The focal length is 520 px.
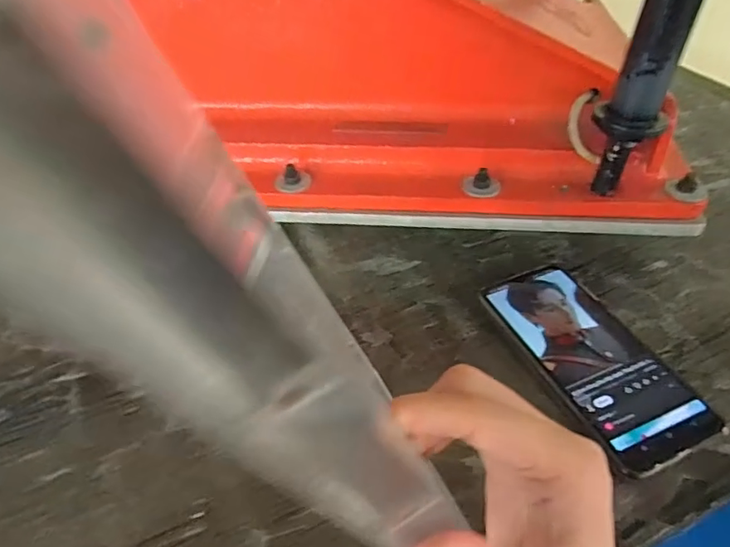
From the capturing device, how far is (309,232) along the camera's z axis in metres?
0.476

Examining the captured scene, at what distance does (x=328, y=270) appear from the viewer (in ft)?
1.446

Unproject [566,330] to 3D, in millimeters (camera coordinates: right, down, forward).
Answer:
(141, 40, 364)

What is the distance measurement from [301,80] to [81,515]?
0.357 meters

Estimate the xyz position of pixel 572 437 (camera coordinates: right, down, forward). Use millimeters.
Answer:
(75, 59, 187)

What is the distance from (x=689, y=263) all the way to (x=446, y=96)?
0.802 feet

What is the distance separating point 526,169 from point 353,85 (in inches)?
6.54

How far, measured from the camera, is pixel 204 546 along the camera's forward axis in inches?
10.95

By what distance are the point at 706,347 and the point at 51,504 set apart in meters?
0.431

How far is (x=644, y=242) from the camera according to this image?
443mm

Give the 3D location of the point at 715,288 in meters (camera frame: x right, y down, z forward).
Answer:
(0.273, 0.011, 0.402)

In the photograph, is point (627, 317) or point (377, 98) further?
point (377, 98)

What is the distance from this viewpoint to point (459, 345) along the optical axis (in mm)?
374

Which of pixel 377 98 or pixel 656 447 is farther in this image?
pixel 377 98

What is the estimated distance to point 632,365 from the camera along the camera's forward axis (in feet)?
1.113

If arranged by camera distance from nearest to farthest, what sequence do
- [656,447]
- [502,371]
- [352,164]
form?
[656,447], [502,371], [352,164]

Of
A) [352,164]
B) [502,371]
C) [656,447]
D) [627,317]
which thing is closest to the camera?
[656,447]

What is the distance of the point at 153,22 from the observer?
1.405 ft

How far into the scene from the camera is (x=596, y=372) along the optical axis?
33.6cm

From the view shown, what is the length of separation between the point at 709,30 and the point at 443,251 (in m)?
1.408

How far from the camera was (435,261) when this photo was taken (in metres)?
0.439
